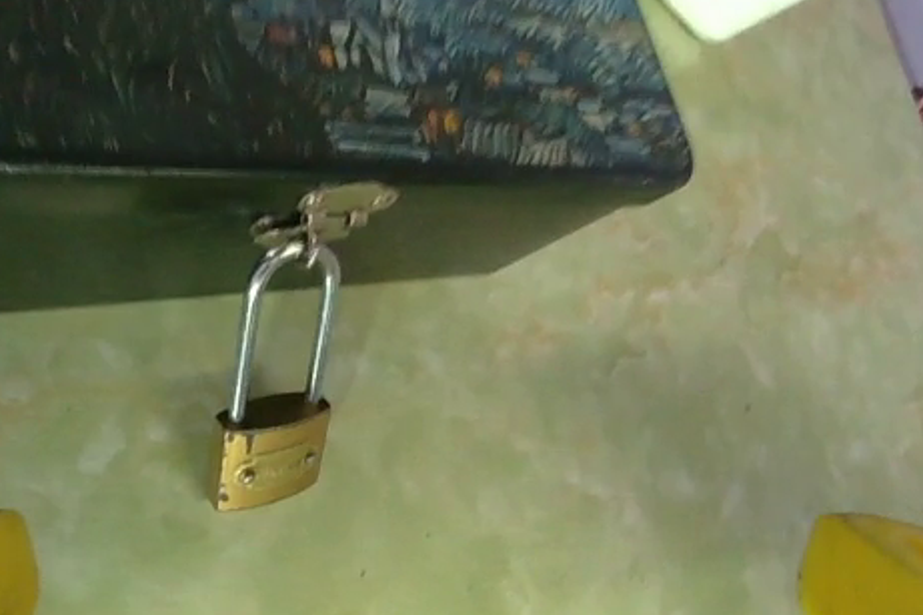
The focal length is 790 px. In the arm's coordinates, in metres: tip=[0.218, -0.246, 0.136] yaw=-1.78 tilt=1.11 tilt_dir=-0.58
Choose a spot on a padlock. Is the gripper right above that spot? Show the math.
Padlock: pixel (275, 433)
Where the gripper would land: (109, 572)
Gap right in the picture ≈ 0.027 m
Gap up in the picture ≈ 0.032 m
Picture right, in the arm's axes = (cos(yaw), sin(yaw)) = (cos(-1.78), sin(-1.78)) = (-0.208, -0.978)
Picture up, in the arm's axes = (-sin(yaw), cos(yaw)) = (0.978, -0.208)
Move = gap right × picture right + gap up × picture up = 0.027 × (-0.208, -0.978) + 0.032 × (0.978, -0.208) = (0.026, -0.033) m
Goal = tip + move = (0.218, -0.246) + (0.026, -0.033) = (0.244, -0.279) m
Length of the move = √(0.026² + (-0.033)²) = 0.042 m
Lined up (within 0.02 m)? 0.042 ≥ 0.02, so no
